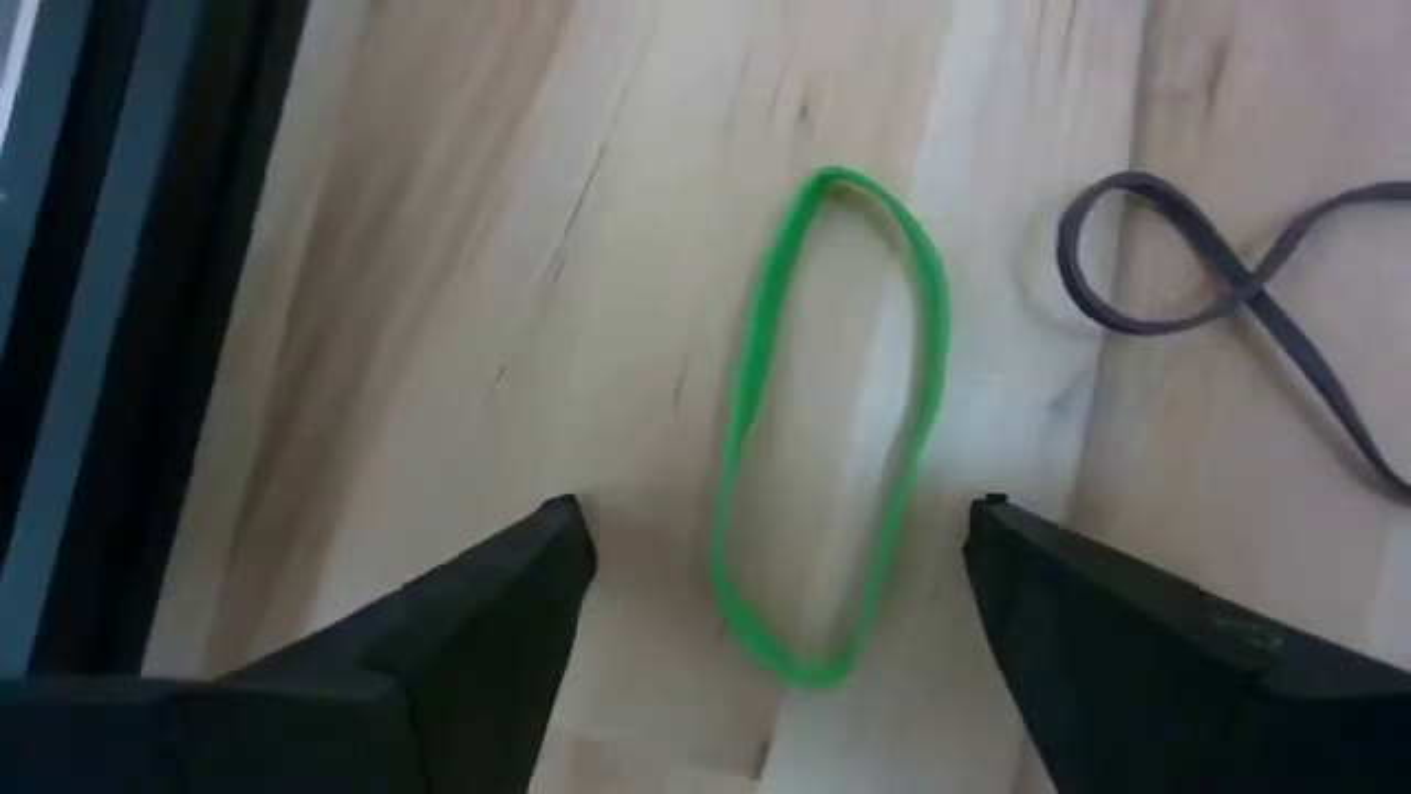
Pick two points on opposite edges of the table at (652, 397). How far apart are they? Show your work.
Actual size: about 16.5 cm
Endpoints: (212, 397), (1312, 397)
Apparent size = 1312 - 212 = 1100 px
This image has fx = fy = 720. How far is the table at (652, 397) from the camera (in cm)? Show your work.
Depth = focal length * actual size / apparent size = 720 * 16.5 / 1100 = 10.8 cm
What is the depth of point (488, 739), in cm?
7.3
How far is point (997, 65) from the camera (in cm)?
10.6
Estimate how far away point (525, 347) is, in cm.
10.5
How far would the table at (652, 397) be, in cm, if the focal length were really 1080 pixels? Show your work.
Depth = focal length * actual size / apparent size = 1080 * 16.5 / 1100 = 16.2 cm
